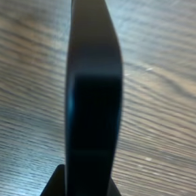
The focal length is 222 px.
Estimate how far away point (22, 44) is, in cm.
17.3
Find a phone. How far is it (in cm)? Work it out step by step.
Position in the image: (93, 92)
Edges: (65, 99), (121, 99)
Span in the image = 121 - 65 = 56 px
Physical span: about 1.2 cm
Depth = focal length * physical span / span in the image = 222 * 1.2 / 56 = 4.8 cm
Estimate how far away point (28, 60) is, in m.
0.176
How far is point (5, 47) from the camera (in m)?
0.172
